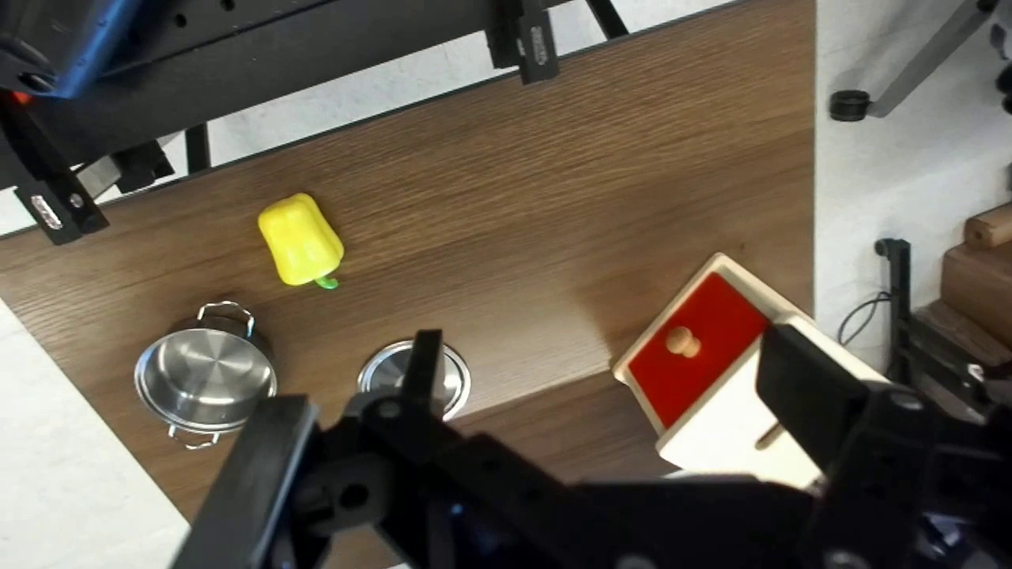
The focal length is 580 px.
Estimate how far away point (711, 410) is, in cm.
41.8
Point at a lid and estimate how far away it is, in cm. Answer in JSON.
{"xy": [384, 368], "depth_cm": 50.0}
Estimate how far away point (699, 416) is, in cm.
41.8
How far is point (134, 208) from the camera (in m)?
0.401
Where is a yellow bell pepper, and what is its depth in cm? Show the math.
Location: (307, 250)
Edge pixels: (273, 258), (335, 232)
Size in the image = sqrt((335 - 273)^2 + (258 - 232)^2) = 67 px
Actual size ≈ 4.4 cm
Distance from the camera = focal length * actual size / size in the image = 580 * 4.4 / 67 = 38.1 cm
